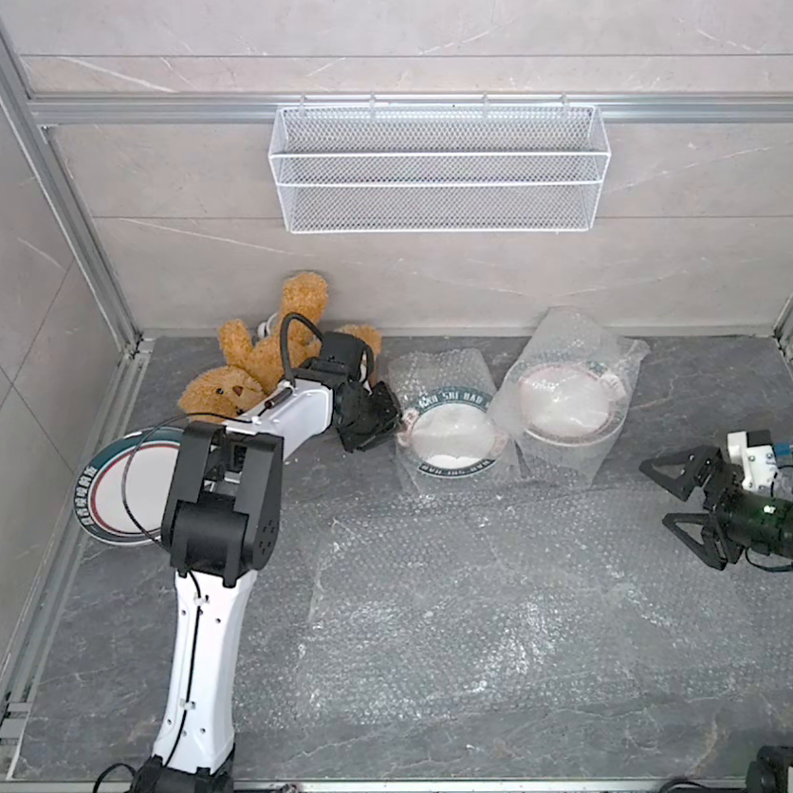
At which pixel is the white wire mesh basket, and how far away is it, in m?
(336, 178), 1.018 m
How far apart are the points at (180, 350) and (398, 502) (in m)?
0.501
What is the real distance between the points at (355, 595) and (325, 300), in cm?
46.7
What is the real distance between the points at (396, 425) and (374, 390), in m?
0.060
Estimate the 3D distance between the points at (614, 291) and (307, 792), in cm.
88.3
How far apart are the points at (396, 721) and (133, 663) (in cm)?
34.0
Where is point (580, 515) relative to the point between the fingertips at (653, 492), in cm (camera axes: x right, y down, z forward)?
-4.6, 5.8, 17.4
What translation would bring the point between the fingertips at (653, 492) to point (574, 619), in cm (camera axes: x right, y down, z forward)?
-7.6, 17.6, 8.1
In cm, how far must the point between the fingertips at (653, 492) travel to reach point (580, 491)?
21.1
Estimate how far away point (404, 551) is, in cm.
95.9
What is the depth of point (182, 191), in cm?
104.7
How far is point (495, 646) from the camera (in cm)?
86.1
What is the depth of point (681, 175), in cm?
103.1
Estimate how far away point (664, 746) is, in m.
0.811
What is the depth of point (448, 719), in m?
0.824
